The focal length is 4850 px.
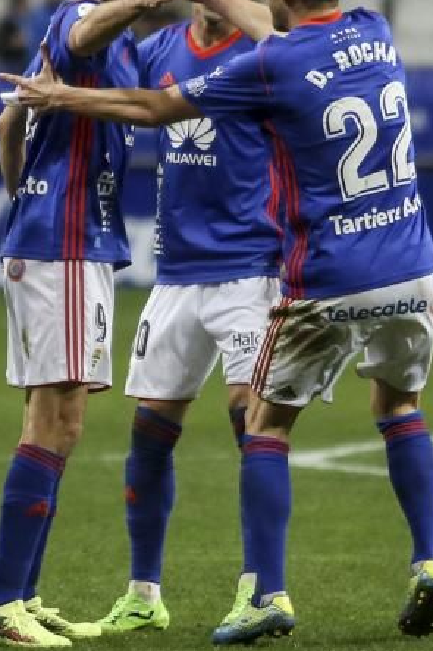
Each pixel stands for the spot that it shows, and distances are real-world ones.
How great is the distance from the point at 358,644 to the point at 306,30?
1.79 m

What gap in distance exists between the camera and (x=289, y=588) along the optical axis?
16.2 m

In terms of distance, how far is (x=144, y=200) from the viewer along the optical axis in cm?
3946

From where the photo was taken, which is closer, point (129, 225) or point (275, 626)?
point (275, 626)

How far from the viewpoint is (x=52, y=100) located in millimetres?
13661

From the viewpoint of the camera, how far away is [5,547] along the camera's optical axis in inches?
557

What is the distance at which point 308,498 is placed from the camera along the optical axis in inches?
813

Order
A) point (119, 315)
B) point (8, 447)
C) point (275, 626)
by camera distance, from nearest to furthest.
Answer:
1. point (275, 626)
2. point (8, 447)
3. point (119, 315)

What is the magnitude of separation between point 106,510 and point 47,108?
6690 mm

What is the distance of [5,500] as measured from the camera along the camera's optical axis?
1420cm

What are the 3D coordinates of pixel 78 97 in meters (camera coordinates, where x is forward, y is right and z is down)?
(13.69, -0.39, -0.64)

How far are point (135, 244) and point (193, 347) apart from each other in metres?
23.3

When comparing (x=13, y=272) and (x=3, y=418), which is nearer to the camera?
(x=13, y=272)

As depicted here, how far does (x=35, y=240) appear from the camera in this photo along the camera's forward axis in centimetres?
1443

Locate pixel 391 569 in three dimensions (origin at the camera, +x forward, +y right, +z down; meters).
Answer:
(16.88, 0.61, 0.85)

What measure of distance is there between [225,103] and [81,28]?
47cm

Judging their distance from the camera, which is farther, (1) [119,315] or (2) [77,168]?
(1) [119,315]

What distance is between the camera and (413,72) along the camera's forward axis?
1587 inches

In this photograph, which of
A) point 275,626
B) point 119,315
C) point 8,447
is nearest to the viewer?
point 275,626

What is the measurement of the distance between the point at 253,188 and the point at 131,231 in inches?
906

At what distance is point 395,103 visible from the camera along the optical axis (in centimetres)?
1424

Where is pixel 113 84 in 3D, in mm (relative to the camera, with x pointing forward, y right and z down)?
(14527, -308, -722)

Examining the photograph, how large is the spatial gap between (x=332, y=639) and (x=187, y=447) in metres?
10.2
